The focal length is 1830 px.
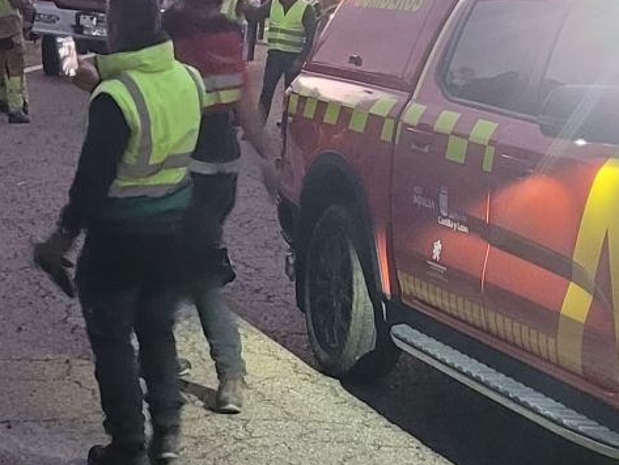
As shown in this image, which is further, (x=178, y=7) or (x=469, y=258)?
(x=178, y=7)

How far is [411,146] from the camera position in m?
7.16

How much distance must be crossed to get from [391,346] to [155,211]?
158 cm

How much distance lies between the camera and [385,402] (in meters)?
7.51

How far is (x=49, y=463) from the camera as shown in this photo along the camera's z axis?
6338 mm

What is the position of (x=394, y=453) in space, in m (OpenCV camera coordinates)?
(0.31, 0.80, 6.73)

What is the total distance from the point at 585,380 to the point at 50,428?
2.07 metres

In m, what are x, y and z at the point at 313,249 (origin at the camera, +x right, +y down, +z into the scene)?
(0.01, 0.07, 7.98)

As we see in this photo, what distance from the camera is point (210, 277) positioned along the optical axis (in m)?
7.11

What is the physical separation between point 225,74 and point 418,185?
51.2 inches

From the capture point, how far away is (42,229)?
37.3ft

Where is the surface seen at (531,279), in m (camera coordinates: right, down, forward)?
(0.74, 0.16, 6.21)

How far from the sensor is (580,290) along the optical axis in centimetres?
591

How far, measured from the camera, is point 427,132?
23.1 ft

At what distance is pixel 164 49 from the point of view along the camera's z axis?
6441mm

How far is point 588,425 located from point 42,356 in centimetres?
300

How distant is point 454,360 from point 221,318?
1066 millimetres

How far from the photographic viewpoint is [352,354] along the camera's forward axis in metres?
7.67

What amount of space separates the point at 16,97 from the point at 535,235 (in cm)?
1278
